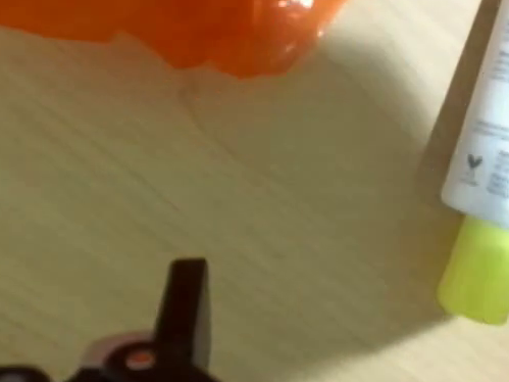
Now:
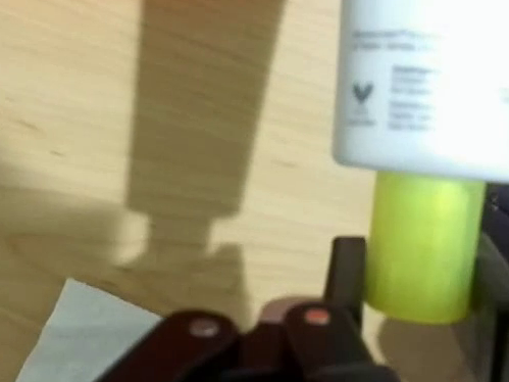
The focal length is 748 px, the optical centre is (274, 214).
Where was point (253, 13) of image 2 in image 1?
[179, 143]
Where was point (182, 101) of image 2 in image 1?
[71, 209]
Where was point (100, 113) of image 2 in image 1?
out of view
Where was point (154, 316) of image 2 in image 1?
out of view
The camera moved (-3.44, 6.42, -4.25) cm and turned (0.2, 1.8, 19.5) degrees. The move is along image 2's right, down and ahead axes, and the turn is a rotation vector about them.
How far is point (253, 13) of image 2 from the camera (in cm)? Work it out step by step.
In image 1: (179, 143)
Lens distortion: small
With the camera's turn undone = (179, 143) rotated by (-0.2, -1.8, -19.5) degrees = (138, 185)
Parallax in y = 185 - 13 = 172 px
Pixels from centre = 185 - 214 = -29 px
Depth = (focal length · move down - pixels from centre · move ahead) / parallax = (748 · 6.42 - (-29) · (-4.25)) / 172 = (4802.16 - 123.25) / 172 = 4678.91 / 172 = 27.2 cm
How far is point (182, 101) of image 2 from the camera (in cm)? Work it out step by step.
In image 1: (71, 209)
Lens distortion: small
With the camera's turn undone = (71, 209) rotated by (-0.2, -1.8, -19.5) degrees = (57, 284)
Parallax in y = 284 - 101 = 183 px
Pixels from centre = 284 - 214 = 70 px
Depth = (focal length · move down - pixels from centre · move ahead) / parallax = (748 · 6.42 - 70 · (-4.25)) / 183 = (4802.16 - (-297.5)) / 183 = 5099.66 / 183 = 27.9 cm
